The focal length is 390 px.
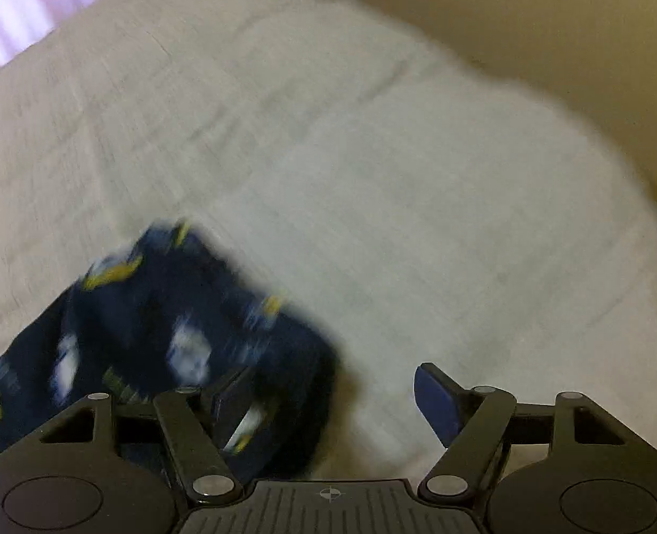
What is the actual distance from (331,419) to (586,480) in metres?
0.19

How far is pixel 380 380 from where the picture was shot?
9.40 inches

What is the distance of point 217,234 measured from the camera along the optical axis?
1.030 ft

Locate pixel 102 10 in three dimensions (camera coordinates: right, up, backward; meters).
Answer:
(-0.578, 0.671, -0.752)

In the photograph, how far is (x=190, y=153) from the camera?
1.227 ft

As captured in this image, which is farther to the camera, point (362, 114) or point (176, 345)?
point (362, 114)

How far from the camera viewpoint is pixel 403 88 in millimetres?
395

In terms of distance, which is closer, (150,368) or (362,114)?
(150,368)

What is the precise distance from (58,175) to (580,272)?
0.55m

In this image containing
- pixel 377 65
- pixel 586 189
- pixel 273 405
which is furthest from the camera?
pixel 377 65

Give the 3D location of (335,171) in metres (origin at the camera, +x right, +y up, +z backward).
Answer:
(0.006, 0.081, -0.335)

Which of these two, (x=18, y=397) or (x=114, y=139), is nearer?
(x=18, y=397)

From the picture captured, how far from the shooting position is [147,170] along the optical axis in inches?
14.52

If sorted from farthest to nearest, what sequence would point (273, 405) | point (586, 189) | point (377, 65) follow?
1. point (377, 65)
2. point (586, 189)
3. point (273, 405)

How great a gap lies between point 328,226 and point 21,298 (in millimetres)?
305

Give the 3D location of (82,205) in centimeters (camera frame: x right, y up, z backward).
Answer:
(-25.5, 6.6, -35.7)

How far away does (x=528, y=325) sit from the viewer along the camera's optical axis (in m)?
0.24

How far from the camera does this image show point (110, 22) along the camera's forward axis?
2.208 ft

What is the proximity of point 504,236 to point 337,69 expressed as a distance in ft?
0.92

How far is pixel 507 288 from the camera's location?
0.26m

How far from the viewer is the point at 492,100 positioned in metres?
0.38

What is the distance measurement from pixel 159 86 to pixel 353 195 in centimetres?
33.8

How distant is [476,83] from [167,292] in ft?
1.25
